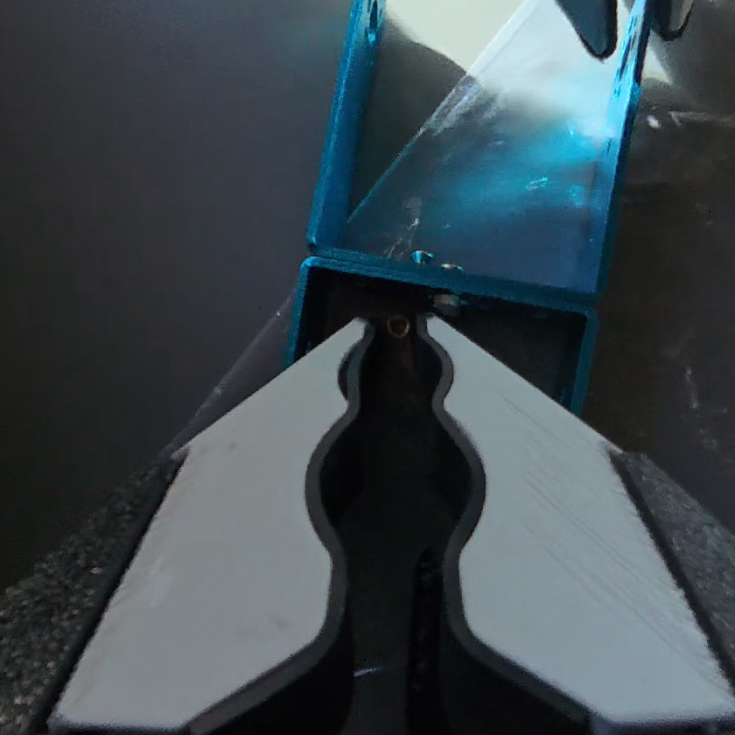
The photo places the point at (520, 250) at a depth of 15 cm.
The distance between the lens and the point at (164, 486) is 9 cm.
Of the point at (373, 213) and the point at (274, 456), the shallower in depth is the point at (274, 456).
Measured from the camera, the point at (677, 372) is 15 cm away.
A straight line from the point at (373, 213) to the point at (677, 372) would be 7 cm long.
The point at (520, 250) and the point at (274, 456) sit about 8 cm from each other.
